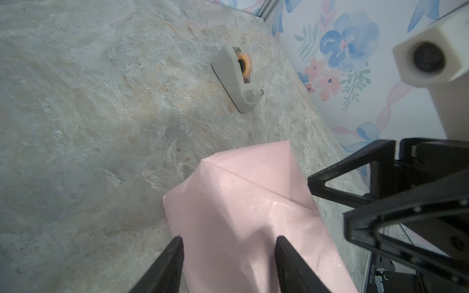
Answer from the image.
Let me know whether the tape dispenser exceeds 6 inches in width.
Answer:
no
